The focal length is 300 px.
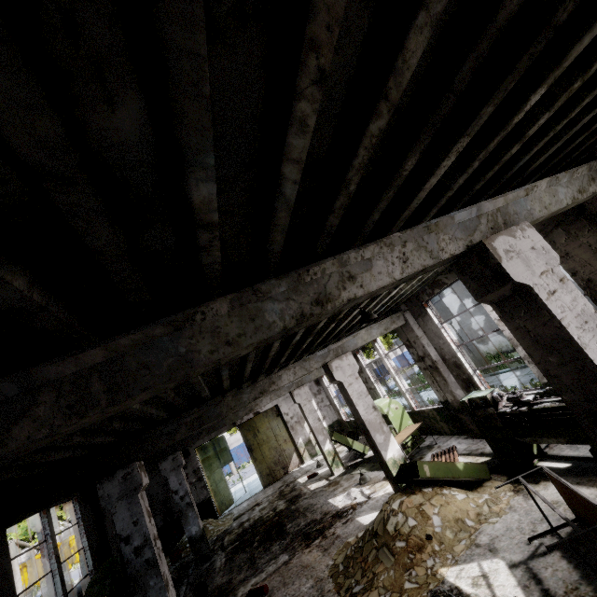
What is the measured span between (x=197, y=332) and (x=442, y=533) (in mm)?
6159

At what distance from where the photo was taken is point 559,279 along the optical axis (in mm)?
3221

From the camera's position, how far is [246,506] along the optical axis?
52.0ft

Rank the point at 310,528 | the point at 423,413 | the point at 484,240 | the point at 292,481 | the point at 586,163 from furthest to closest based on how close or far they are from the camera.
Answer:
the point at 292,481 > the point at 423,413 > the point at 310,528 > the point at 586,163 > the point at 484,240

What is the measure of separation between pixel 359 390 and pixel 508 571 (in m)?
4.56

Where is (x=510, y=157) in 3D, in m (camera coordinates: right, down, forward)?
(2.41, -1.61, 3.39)

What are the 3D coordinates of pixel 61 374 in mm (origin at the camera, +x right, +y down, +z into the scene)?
(-1549, 496, 1948)

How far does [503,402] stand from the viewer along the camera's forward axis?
6.71m

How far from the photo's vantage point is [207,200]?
1589 mm

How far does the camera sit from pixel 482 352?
20000 mm

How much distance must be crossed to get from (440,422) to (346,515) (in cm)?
450

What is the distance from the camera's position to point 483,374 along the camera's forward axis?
16.7m

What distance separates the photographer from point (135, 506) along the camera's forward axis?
6.41 meters

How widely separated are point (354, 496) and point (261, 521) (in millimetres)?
4988

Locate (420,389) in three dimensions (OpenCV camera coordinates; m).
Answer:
(8.98, 6.71, 22.02)

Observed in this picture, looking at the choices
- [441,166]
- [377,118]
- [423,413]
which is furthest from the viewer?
[423,413]

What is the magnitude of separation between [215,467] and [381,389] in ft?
38.5

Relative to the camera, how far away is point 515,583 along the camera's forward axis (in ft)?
13.1

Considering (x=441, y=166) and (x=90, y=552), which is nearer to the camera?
(x=441, y=166)

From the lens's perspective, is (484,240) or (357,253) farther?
(484,240)

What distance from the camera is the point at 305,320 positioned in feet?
8.48

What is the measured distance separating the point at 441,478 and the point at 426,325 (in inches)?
170

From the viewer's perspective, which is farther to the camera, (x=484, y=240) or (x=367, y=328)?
(x=367, y=328)
